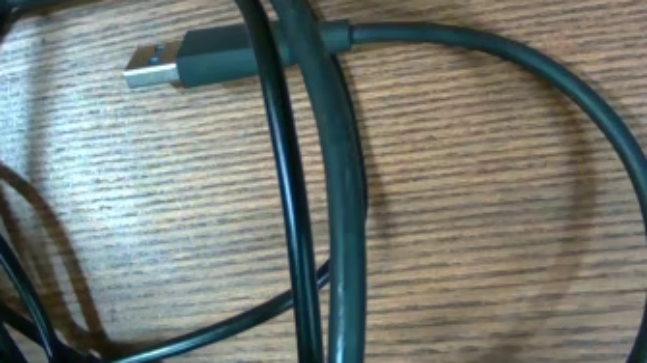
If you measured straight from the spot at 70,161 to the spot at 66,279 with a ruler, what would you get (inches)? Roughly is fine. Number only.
1
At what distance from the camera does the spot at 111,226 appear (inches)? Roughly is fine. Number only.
6
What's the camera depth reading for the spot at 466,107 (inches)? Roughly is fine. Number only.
5
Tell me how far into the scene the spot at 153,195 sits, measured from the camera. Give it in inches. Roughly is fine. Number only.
6
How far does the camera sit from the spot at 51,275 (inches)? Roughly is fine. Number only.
6
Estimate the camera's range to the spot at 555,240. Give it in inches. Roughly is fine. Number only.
5
